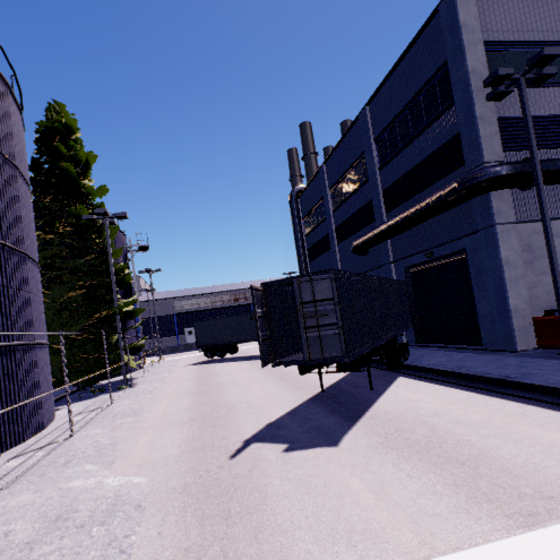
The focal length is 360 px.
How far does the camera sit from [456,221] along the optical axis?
56.9ft

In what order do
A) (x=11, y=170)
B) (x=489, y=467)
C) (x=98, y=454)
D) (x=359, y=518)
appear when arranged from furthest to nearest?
(x=11, y=170)
(x=98, y=454)
(x=489, y=467)
(x=359, y=518)

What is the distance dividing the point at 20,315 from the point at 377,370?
43.8 feet

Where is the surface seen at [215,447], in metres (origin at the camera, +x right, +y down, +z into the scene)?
(-1.48, 3.83, 7.89)

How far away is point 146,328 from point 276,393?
4761 cm

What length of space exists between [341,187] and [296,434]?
2417 cm

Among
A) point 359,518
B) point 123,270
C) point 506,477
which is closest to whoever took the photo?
point 359,518

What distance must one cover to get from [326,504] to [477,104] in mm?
16463

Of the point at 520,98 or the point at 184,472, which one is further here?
the point at 520,98

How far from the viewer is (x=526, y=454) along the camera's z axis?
578cm

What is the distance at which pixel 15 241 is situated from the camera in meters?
11.5

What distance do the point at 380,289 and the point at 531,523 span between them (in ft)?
33.3

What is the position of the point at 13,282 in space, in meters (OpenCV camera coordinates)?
(-8.40, 0.10, 10.93)

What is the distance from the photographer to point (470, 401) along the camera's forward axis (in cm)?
911

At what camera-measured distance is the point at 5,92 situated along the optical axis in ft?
41.3

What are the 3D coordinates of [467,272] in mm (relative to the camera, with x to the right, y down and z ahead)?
(8643, -273, 17373)

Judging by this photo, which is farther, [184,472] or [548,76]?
[548,76]

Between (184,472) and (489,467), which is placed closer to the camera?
(489,467)

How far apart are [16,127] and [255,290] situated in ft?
37.5

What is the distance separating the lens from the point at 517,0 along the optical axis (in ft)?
56.1

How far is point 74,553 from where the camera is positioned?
164 inches

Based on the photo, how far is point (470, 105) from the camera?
15.8 metres

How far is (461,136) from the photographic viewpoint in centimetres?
1639
